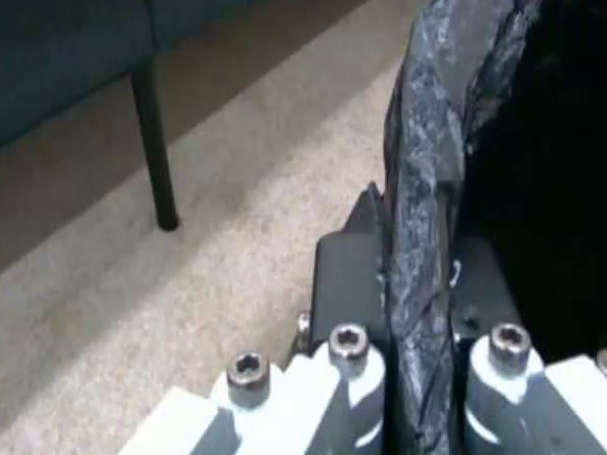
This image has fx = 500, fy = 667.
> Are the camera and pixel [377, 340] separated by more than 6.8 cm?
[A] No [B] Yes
[B] Yes
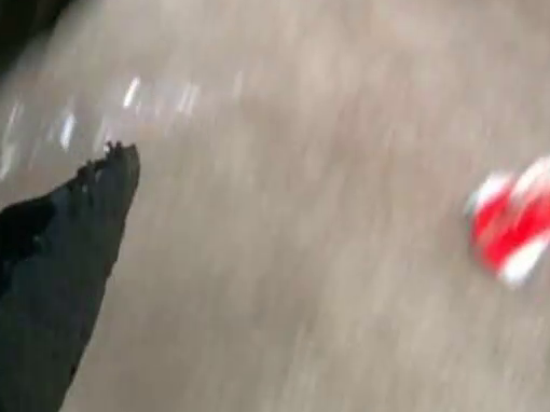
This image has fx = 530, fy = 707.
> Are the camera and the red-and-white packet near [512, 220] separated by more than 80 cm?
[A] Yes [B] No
[B] No
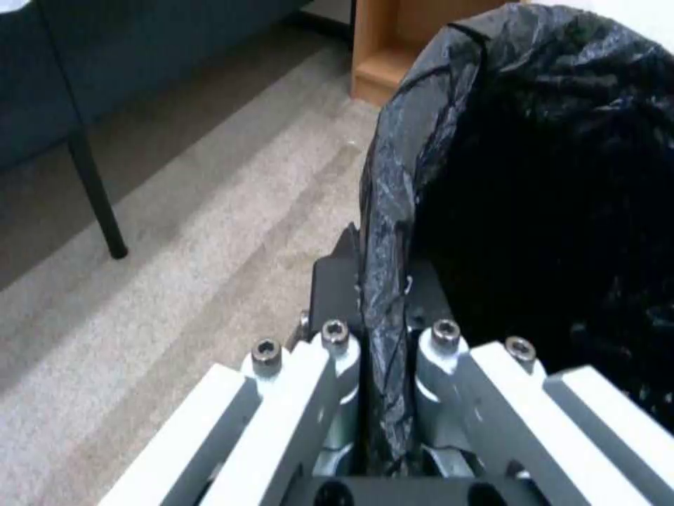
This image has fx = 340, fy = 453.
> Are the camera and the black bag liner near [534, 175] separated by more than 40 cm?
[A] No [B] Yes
[A] No
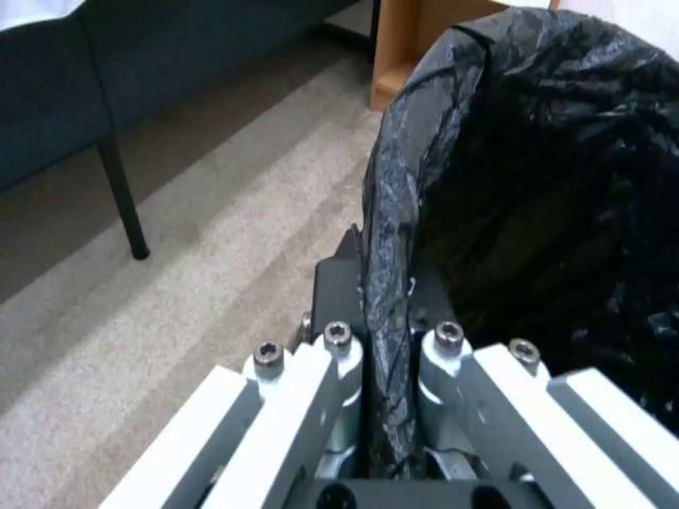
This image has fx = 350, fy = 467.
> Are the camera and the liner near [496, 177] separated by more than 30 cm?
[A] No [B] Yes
[A] No
